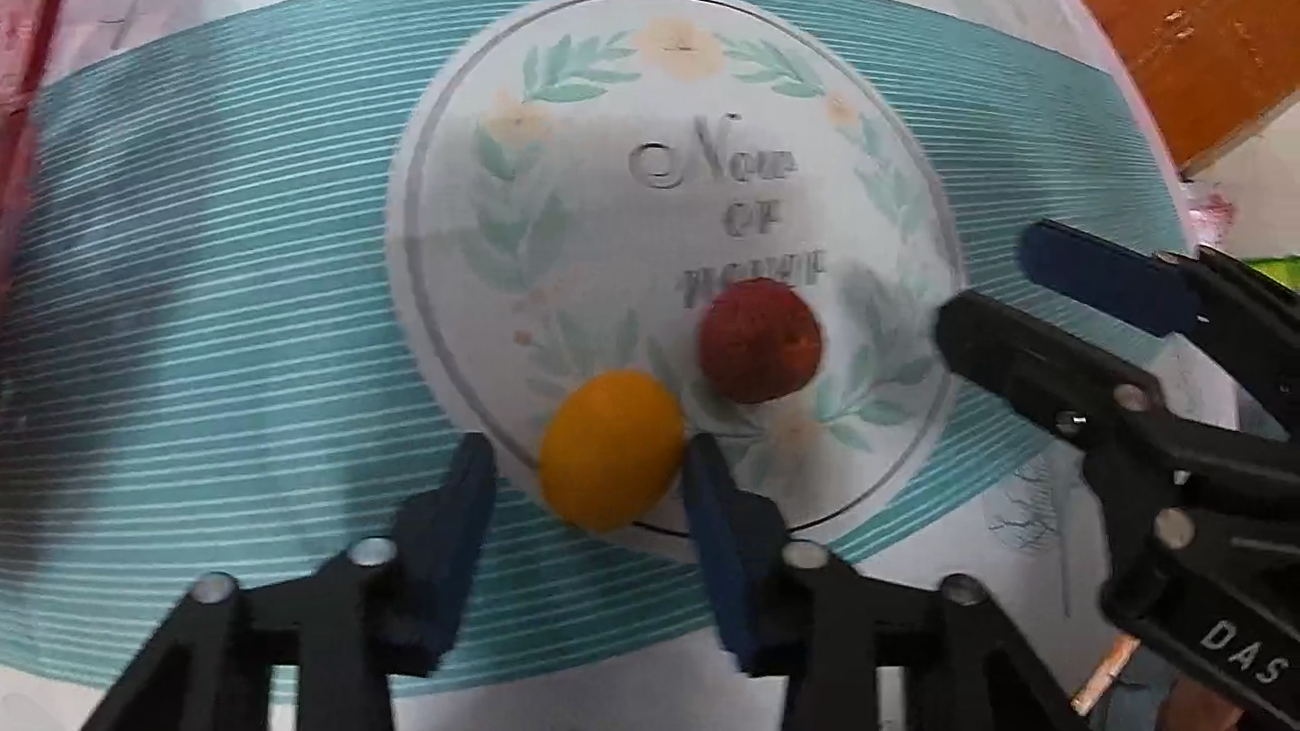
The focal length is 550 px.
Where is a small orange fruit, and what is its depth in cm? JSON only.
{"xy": [609, 451], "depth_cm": 11.0}
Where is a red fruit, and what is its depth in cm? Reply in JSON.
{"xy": [757, 339], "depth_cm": 12.6}
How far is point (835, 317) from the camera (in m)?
0.159
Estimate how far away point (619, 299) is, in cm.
14.8
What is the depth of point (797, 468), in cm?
14.3
